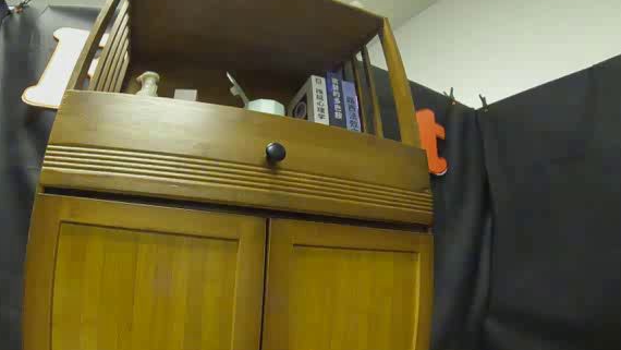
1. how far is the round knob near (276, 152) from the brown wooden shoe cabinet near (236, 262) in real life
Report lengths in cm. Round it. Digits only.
15
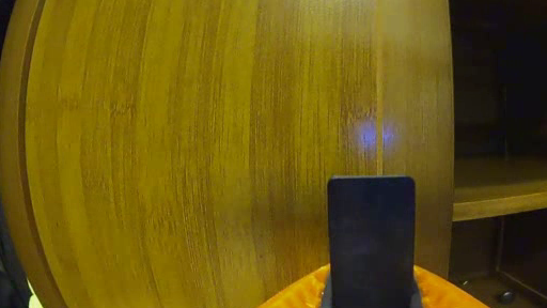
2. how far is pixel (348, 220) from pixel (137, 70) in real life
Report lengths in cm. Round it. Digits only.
12
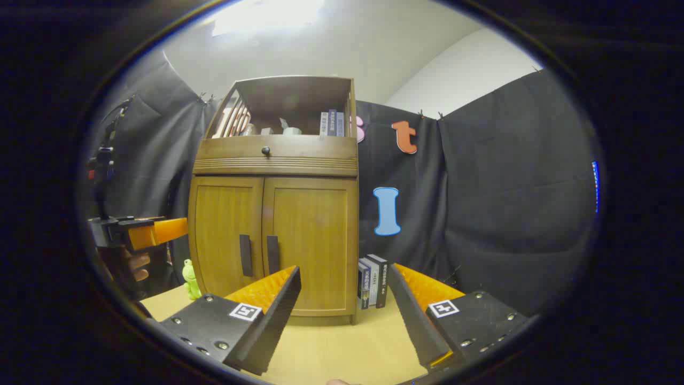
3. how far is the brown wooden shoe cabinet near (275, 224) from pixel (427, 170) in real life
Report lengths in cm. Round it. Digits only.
111
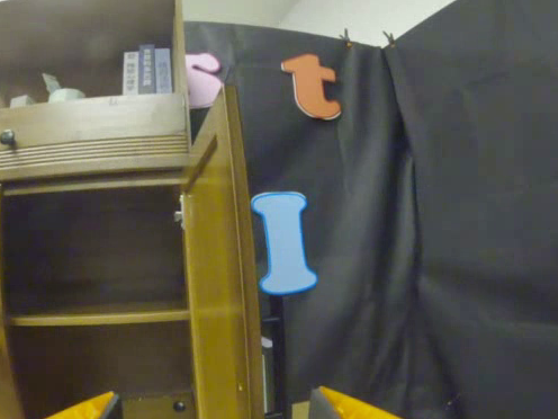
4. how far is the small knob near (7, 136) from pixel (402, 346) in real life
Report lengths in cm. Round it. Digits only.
121
